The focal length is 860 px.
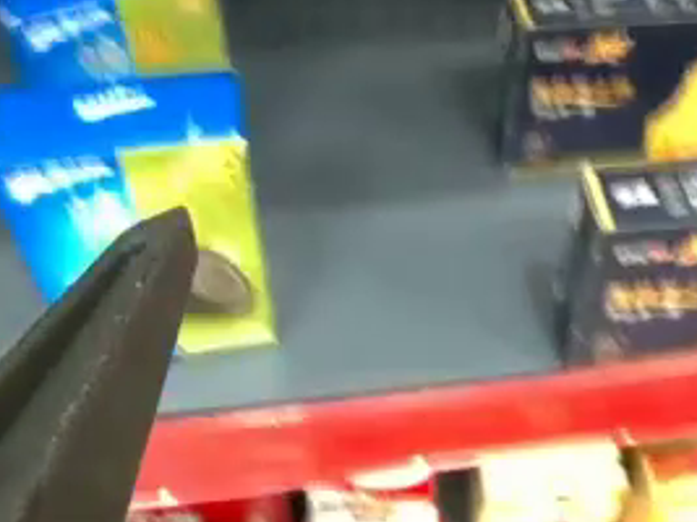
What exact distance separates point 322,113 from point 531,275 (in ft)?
0.546

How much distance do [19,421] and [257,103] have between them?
0.449m

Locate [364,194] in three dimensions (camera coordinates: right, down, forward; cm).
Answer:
(0.9, -3.6, 47.2)

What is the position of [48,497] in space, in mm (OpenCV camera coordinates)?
(-27, 22, 82)

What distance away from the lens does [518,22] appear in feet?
1.351

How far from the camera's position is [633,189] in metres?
0.331

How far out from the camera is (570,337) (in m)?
0.370

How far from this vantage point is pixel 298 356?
40.4cm

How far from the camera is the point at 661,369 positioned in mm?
385

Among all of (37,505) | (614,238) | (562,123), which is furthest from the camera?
(562,123)

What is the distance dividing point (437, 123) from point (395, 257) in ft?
0.344

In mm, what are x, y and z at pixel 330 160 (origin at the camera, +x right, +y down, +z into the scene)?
(-10, -57, 490)

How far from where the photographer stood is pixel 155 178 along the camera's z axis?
330 mm

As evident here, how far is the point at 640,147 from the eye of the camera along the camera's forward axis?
47.2cm

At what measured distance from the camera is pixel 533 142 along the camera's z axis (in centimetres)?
46.1

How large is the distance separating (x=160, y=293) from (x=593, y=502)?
616 mm

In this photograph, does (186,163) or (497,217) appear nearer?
(186,163)

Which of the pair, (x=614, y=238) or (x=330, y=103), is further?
(x=330, y=103)

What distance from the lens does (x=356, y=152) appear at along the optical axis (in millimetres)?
494

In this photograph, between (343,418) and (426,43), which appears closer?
(343,418)

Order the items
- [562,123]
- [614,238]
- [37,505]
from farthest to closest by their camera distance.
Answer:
[562,123] > [614,238] > [37,505]

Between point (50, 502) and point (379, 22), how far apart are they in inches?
19.48

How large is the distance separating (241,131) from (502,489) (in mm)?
411
